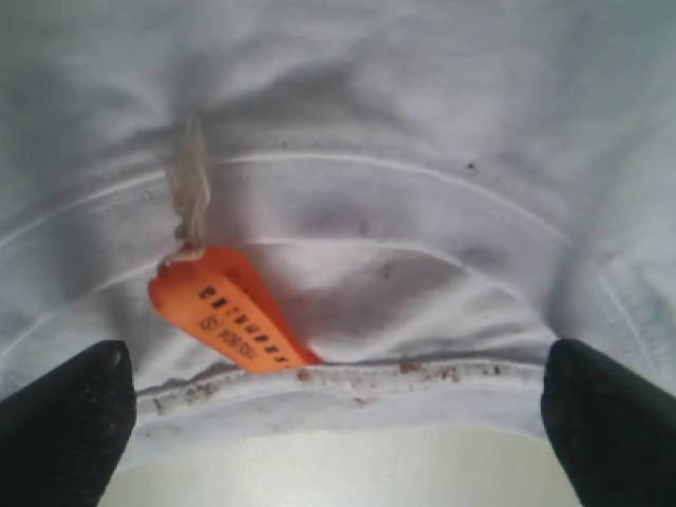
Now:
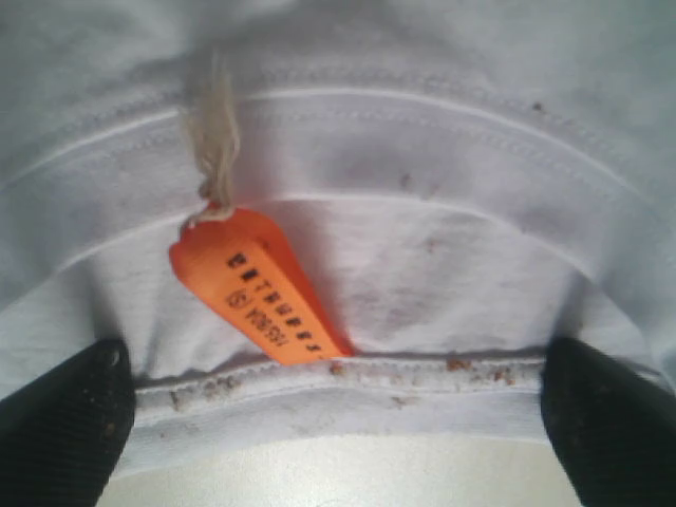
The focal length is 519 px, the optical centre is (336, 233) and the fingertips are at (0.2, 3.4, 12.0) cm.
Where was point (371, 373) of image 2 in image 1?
[334, 378]
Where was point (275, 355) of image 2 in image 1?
[246, 366]
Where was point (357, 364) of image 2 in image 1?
[321, 371]
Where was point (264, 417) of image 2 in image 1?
[241, 418]
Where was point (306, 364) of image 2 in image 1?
[276, 372]
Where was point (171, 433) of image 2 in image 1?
[156, 433]
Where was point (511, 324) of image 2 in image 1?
[454, 334]
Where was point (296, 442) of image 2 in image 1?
[271, 438]
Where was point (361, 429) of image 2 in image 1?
[329, 426]
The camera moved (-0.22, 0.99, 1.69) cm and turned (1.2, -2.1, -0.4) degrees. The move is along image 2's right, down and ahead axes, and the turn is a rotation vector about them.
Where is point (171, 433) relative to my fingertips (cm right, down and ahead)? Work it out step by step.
Same point in image 1: (156, 433)
Lens distortion: small
Corrected for the turn = (156, 433) rotated by (-1.2, 2.1, 0.4) degrees = (174, 442)
Disparity in y = 442 - 433 = 9 px, too small to triangulate
Depth by eye ~ 12.4 cm
Right of the camera = (x - centre x) * depth / focal length = (171 - 336) * 12.4 / 519 = -3.9 cm
Down from the camera = (y - centre y) * depth / focal length = (433 - 233) * 12.4 / 519 = 4.8 cm
Offset = (right, down, depth) - fingertips = (-3.9, 4.8, 12.4) - (0.2, 3.4, 12.0) = (-4.1, 1.4, 0.4) cm
Would closing now pinch that exact spot? maybe
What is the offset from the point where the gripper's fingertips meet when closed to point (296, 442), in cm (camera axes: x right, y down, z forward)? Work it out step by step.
Same point in image 1: (271, 438)
Lens distortion: small
Corrected for the turn = (271, 438) rotated by (-1.2, 2.1, 0.4) degrees = (288, 449)
Disparity in x = 288 - 296 = -8 px, too small to triangulate
Depth by eye ~ 12.7 cm
Right of the camera = (x - centre x) * depth / focal length = (296 - 336) * 12.7 / 519 = -1.0 cm
Down from the camera = (y - centre y) * depth / focal length = (442 - 233) * 12.7 / 519 = 5.1 cm
Offset = (right, down, depth) - fingertips = (-1.0, 5.1, 12.7) - (0.2, 3.4, 12.0) = (-1.2, 1.7, 0.7) cm
Would closing now pinch that exact spot? no
